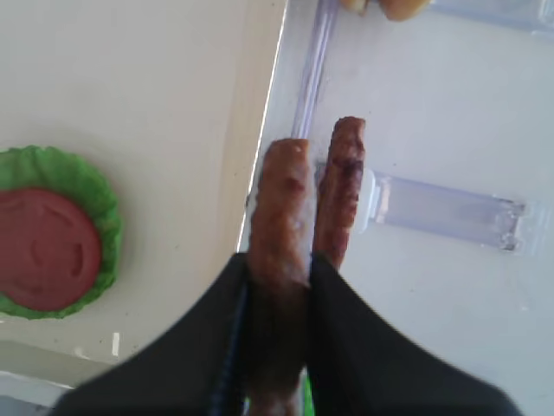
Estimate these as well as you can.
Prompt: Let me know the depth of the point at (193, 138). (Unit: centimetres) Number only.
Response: 29.6

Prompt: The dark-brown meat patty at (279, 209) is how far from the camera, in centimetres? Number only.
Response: 10.4

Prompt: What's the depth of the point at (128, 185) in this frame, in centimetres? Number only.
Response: 30.1

